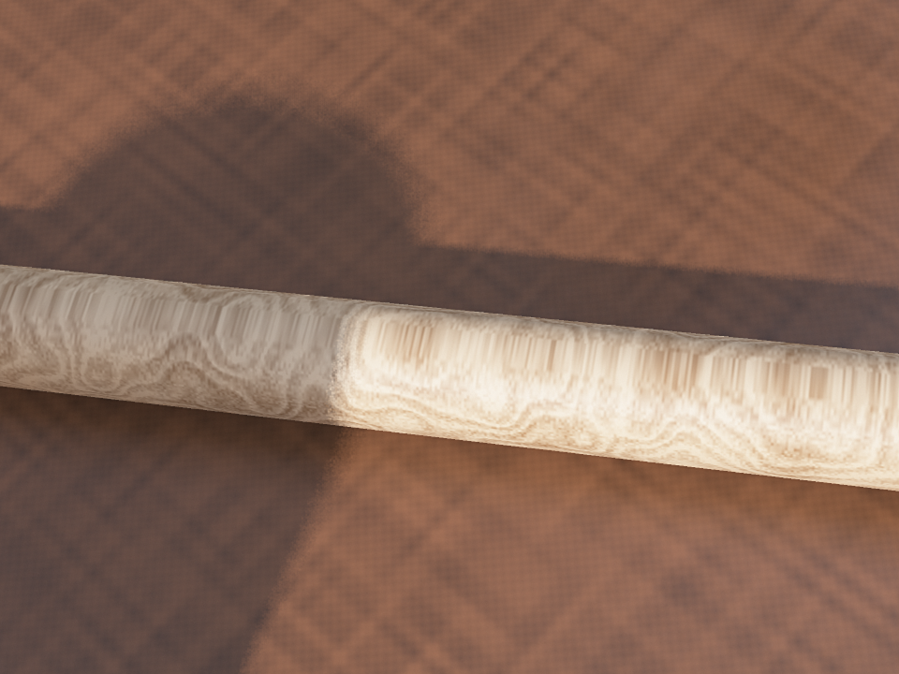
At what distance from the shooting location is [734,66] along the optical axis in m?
0.34

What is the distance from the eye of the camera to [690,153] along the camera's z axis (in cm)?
33.1

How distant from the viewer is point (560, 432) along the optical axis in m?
0.28

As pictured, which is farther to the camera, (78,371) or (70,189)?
(70,189)

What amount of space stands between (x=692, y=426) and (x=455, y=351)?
0.150 feet

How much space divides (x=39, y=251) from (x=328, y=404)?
90 mm

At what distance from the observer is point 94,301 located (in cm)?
30.1

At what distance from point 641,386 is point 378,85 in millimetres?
113

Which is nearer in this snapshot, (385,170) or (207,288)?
(207,288)

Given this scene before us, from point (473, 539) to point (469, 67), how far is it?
0.381ft

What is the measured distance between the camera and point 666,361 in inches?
10.94

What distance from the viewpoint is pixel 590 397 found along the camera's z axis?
279 millimetres

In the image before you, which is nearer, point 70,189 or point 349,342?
point 349,342

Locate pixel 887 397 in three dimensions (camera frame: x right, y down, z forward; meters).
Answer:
(0.077, 0.011, 0.269)

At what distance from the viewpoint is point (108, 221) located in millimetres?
342

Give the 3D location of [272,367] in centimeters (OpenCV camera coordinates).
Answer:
(-3.4, 0.6, 29.1)

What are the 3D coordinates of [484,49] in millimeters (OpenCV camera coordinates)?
(8, -67, 353)

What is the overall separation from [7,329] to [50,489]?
0.112 feet

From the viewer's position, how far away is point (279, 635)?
0.946 ft

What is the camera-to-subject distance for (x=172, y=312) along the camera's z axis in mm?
297
